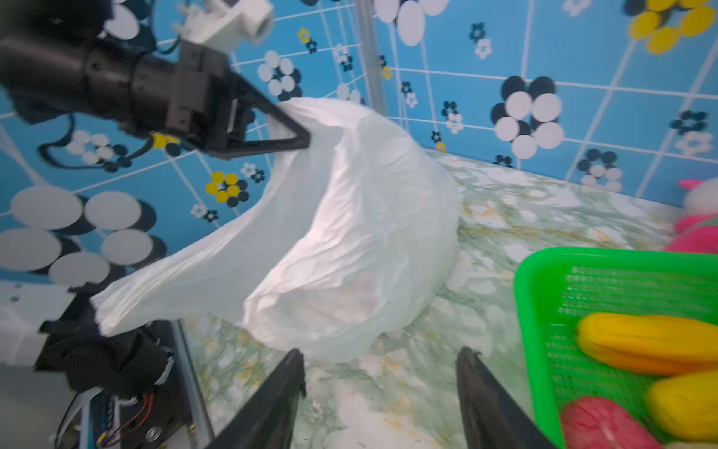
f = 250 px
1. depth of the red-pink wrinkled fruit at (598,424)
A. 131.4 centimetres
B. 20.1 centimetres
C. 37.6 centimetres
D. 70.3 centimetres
B
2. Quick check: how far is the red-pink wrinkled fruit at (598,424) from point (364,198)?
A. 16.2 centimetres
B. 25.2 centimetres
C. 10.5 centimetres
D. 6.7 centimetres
B
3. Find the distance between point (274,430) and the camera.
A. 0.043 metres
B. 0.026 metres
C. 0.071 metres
C
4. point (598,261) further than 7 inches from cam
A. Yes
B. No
A
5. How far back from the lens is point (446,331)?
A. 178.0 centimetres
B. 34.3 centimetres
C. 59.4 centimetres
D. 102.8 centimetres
B
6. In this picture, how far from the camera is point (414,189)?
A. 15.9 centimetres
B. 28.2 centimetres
B
